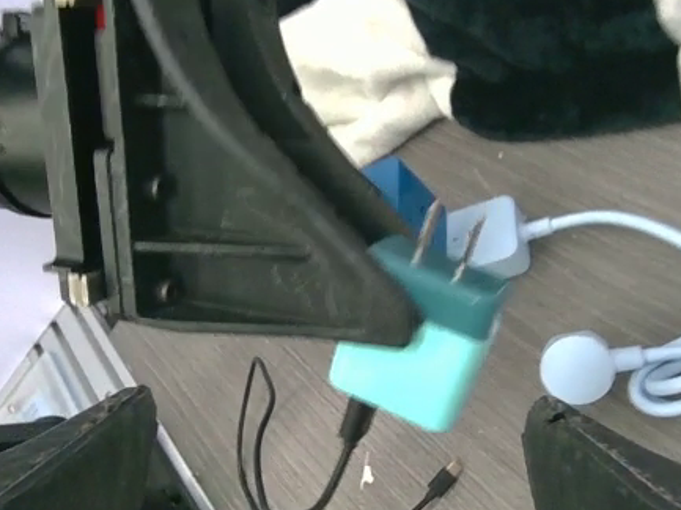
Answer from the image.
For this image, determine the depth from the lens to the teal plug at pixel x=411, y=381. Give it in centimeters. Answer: 18.8 centimetres
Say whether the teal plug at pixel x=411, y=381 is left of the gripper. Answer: no
